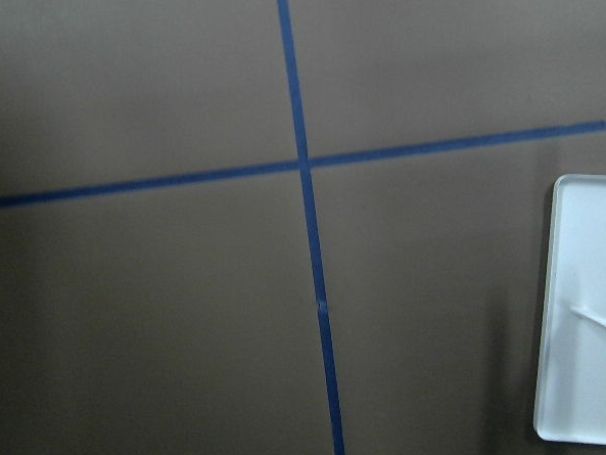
Give the depth of the point at (227, 253) relative to the camera. Roughly is fine.
447 mm

Give the depth of the point at (332, 189) relative to the camera. Roughly is fine.
435 mm

Give the depth of the point at (435, 249) relative to the camera. Roughly is fine.
431 mm

Give the depth of the point at (429, 238) relative to the camera. Roughly is fine.
431 mm

